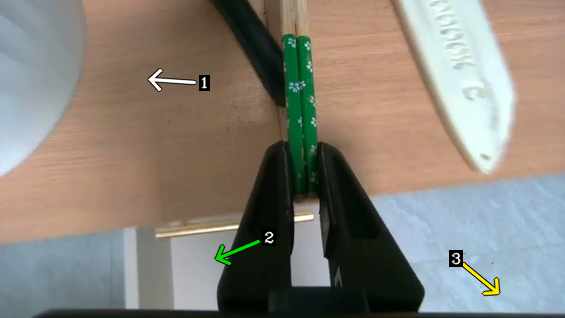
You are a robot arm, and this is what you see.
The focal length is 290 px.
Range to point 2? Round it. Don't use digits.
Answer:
twenty inches
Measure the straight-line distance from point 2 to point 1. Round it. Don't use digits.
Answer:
sixteen inches
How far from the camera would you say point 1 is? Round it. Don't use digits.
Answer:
seven inches
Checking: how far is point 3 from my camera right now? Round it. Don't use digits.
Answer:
thirty-four inches
